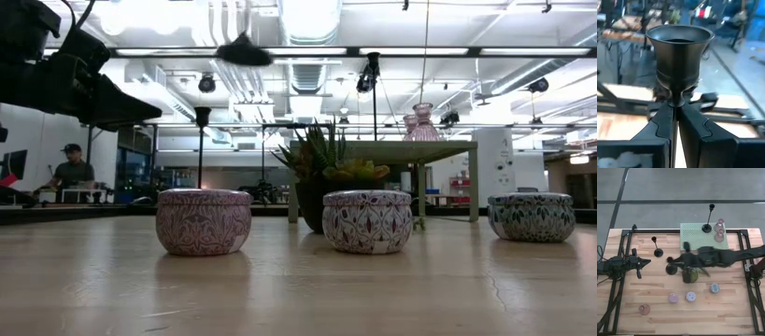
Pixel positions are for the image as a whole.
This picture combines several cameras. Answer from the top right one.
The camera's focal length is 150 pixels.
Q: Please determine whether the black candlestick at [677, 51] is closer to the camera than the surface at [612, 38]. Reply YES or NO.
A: YES
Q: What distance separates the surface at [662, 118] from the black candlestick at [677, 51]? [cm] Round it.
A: 4 centimeters
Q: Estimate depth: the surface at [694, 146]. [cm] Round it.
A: 7 centimeters
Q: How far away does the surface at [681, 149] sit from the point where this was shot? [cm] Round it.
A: 48 centimeters
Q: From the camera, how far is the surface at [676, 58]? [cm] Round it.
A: 8 centimeters
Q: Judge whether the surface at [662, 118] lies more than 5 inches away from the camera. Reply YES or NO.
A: NO
